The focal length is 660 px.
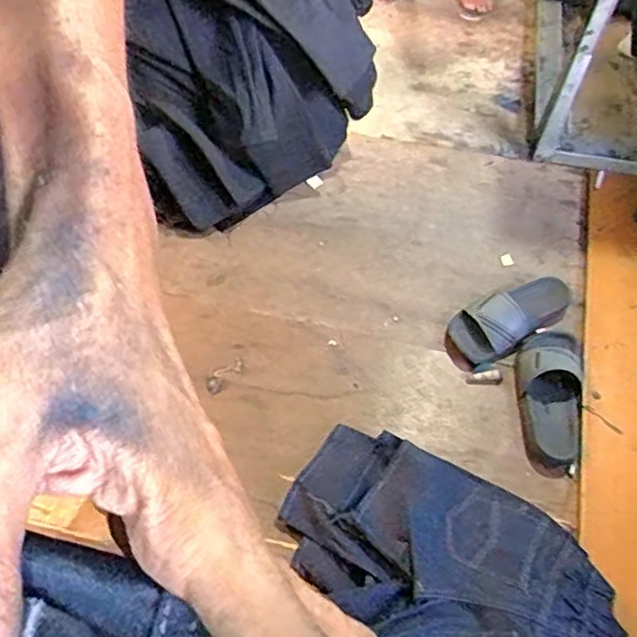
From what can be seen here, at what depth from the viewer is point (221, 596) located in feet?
0.447

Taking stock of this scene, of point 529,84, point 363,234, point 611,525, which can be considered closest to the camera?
point 611,525

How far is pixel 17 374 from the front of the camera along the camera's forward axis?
14.1 cm

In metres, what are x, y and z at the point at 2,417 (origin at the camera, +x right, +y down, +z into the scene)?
(-0.064, 0.020, 0.135)

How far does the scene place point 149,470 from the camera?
147 mm

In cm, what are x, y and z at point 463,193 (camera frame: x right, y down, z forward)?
(35.6, -30.7, 162.3)

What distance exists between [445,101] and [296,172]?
27.67 inches

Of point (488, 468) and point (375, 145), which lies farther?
point (375, 145)

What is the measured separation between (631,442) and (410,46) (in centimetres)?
148.8

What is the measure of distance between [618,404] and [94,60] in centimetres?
129.1

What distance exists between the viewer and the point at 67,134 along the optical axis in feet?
0.611

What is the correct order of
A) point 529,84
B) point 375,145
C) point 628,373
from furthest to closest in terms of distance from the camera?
point 529,84
point 375,145
point 628,373

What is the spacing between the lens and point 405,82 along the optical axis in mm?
2039

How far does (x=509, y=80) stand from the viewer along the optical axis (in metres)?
1.998

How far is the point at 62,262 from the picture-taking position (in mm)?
166

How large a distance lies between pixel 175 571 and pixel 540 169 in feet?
5.661

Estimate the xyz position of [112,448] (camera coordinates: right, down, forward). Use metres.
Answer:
(-0.046, 0.029, 0.148)

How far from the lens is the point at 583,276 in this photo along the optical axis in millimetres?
1493

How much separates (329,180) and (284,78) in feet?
1.076

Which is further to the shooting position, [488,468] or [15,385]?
[488,468]

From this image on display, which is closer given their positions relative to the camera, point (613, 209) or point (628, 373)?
point (628, 373)

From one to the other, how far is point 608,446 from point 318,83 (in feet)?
3.055

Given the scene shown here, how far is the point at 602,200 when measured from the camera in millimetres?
1626
